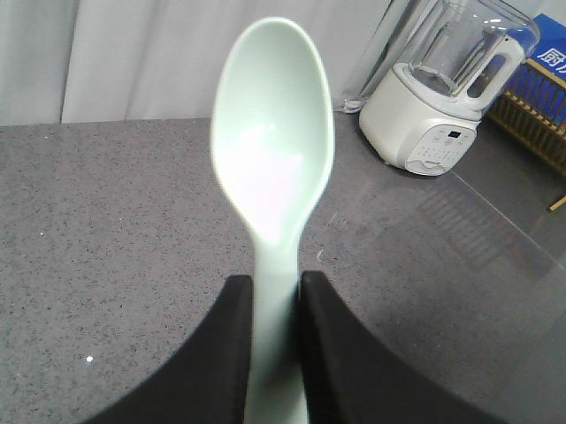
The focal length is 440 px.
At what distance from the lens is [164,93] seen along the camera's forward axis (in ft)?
2.446

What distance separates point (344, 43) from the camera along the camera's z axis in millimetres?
943

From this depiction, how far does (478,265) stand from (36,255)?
2.391 feet

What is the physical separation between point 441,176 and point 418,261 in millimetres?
353

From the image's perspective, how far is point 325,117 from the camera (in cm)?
15.3

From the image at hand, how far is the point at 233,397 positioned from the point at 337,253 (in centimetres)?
63.5

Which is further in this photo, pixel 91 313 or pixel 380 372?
pixel 91 313

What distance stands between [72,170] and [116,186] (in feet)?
0.198

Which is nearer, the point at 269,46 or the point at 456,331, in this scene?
the point at 269,46

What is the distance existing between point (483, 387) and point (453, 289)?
169 millimetres

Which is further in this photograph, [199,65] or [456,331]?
[199,65]

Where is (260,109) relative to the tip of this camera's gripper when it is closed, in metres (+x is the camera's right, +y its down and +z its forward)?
(-0.005, -0.061, 0.037)

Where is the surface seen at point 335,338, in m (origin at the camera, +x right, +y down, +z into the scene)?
(0.012, 0.028, 0.084)

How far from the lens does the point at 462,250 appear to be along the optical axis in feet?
2.746

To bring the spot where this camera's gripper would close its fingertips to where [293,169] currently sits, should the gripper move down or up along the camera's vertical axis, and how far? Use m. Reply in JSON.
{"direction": "up", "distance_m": 0.038}

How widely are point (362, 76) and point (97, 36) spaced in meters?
0.644

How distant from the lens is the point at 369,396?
0.065 m

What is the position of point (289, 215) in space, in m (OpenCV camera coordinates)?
(0.005, 0.007, 0.137)

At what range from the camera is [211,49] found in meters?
0.734

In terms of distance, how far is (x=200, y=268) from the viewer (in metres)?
0.564

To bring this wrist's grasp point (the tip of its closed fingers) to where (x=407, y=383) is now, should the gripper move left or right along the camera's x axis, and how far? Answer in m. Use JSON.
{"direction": "right", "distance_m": 0.021}

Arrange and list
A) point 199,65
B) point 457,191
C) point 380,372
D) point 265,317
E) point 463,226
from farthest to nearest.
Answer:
point 457,191
point 463,226
point 199,65
point 265,317
point 380,372

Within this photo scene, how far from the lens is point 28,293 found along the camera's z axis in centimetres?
45.5

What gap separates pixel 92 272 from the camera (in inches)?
19.73

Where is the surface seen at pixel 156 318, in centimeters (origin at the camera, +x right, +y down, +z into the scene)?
(-12.9, 13.9, 49.1)

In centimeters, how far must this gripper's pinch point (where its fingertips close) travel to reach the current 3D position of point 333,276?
54.4

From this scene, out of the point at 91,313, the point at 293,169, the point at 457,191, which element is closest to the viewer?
the point at 293,169
